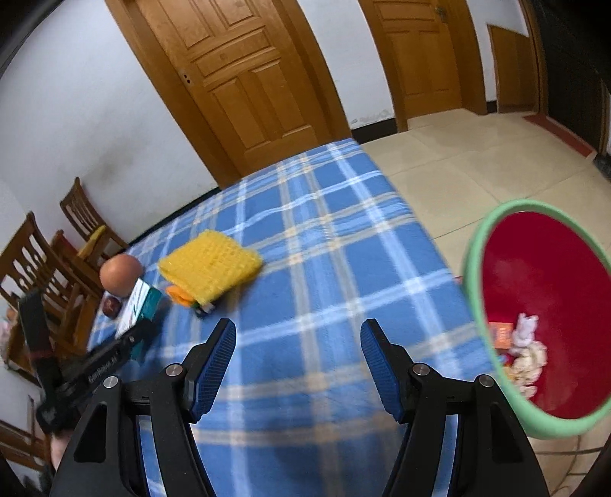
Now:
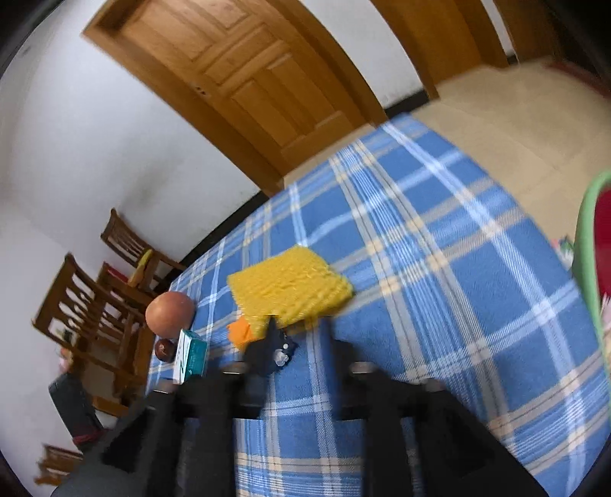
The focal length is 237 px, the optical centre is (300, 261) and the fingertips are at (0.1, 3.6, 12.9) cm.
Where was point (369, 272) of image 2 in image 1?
[282, 249]
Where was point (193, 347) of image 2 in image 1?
[150, 293]
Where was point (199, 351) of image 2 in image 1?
[153, 298]
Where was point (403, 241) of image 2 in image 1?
[313, 229]
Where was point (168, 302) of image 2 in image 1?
[122, 264]
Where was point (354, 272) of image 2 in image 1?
[271, 249]
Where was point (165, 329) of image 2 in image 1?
[116, 286]
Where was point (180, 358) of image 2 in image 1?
[134, 303]
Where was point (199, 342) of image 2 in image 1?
[155, 291]
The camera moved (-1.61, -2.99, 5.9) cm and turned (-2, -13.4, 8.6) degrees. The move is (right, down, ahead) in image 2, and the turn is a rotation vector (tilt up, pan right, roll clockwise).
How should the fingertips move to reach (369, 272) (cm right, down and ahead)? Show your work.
Same point in image 1: (282, 249)
Lens distortion: small
Without the rotation = (282, 249) rotated by (2, 13.4, -8.6) degrees = (335, 239)
Shift in x = 335 - 369 = -34 px
Pixels from centre = 335 - 300 = 35 px
Depth = (focal length * move right - pixels from centre * move ahead) / shift = (237 * (-1.61) - 35 * 5.9) / (-34) = (-381.57 - 206.5) / (-34) = -588.07 / (-34) = 17.3 cm
Right of the camera ~ 5.2 cm
Down from the camera ~ 0.9 cm
Offset = (right, down, depth) - fingertips = (5.2, 0.9, 17.3) - (0.1, 3.6, 12.9) = (5.1, -2.7, 4.4) cm
Between the fingers? no
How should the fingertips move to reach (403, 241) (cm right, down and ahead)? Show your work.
Same point in image 1: (313, 229)
Lens distortion: too large to triangulate
Depth ~ 16.3 cm
Right of the camera ~ 7.7 cm
Down from the camera ~ -1.5 cm
Offset = (right, down, depth) - fingertips = (7.7, -1.5, 16.3) - (0.1, 3.6, 12.9) = (7.6, -5.1, 3.4) cm
Between the fingers? no
